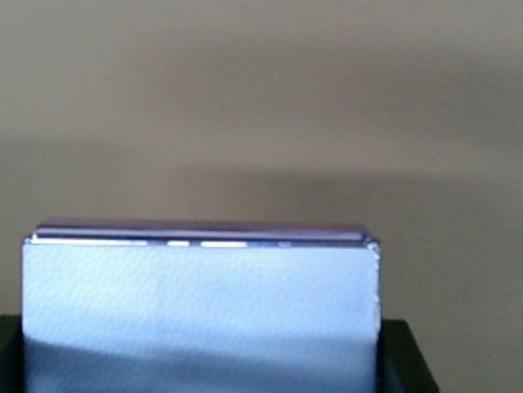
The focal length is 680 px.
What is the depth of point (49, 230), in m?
0.14
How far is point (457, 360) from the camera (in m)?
0.27
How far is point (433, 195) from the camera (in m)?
0.26
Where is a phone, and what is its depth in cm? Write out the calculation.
Position in the image: (200, 355)
Opposite edges: (25, 366), (374, 366)
Apparent size = 374 - 25 = 349 px
Real size ~ 7.1 cm
Distance = focal length * real size / apparent size = 680 * 7.1 / 349 = 13.8 cm
